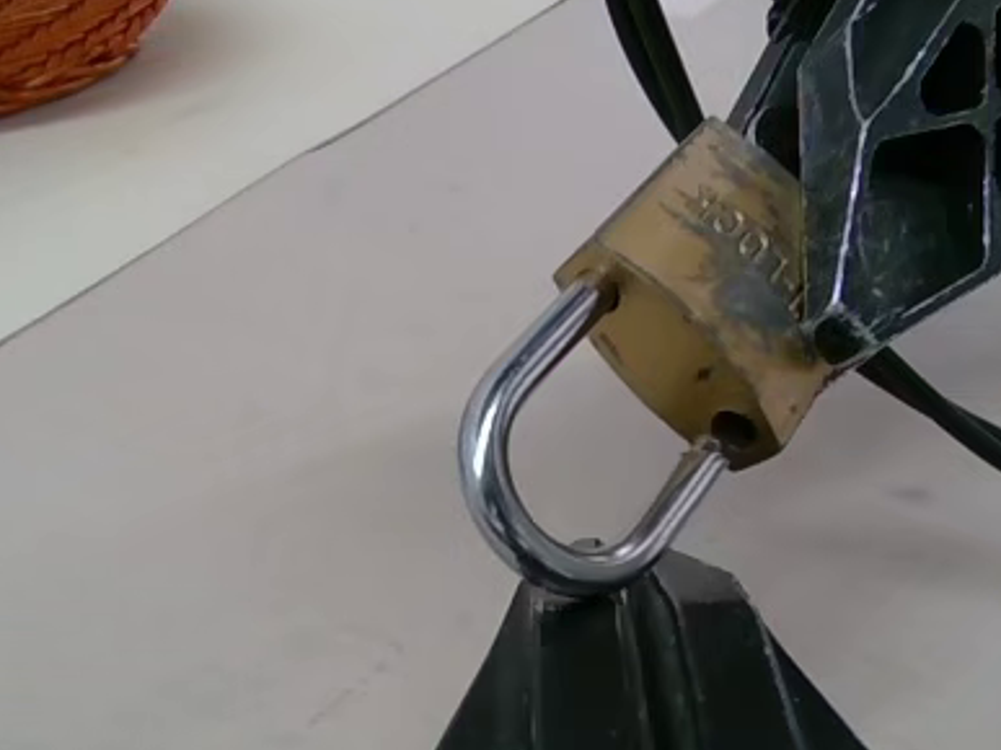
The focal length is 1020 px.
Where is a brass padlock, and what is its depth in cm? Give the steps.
Pixel: (697, 262)
Opposite edges: (629, 202), (820, 388)
Span in the image = √((820 - 629)² + (388 - 202)²) = 267 px
Actual span ≈ 2.2 cm
Depth = focal length × actual span / span in the image = 1020 × 2.2 / 267 = 8.4 cm
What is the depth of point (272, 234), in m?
0.355
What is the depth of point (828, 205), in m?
0.083
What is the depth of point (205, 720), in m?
0.196
